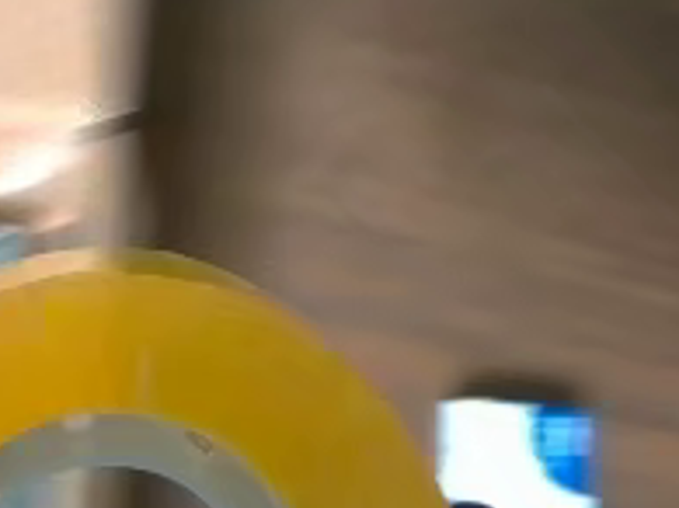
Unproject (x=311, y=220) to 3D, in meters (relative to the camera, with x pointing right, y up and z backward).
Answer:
(-0.008, 0.009, -0.312)

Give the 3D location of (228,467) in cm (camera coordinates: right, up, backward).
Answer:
(-0.8, -1.5, -8.1)

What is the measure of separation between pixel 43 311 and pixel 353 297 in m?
0.23

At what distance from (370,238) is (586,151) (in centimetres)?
6.2

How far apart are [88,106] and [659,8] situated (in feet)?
0.60

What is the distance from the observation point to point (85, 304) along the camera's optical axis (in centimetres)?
7.9

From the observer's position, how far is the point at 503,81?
322mm

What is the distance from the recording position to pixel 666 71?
326 mm

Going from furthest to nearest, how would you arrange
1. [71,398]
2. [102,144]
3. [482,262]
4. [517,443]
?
[482,262], [517,443], [102,144], [71,398]

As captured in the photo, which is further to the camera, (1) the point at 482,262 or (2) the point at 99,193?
(1) the point at 482,262

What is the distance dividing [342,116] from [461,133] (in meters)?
0.03

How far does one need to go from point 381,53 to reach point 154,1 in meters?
0.07

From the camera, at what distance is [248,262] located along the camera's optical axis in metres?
0.31

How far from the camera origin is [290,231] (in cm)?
31.1

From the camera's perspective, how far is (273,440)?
8.1 centimetres

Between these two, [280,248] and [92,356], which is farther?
[280,248]

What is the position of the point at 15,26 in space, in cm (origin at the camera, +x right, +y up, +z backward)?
(-6.3, 4.5, -21.4)

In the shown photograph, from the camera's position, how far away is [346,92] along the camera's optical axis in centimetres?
31.7

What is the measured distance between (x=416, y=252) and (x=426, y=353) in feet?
0.09

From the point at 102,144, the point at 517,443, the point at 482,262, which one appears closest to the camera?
the point at 102,144

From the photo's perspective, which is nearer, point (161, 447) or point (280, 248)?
point (161, 447)

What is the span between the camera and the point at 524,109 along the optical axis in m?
0.32

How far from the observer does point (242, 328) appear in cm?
8.1
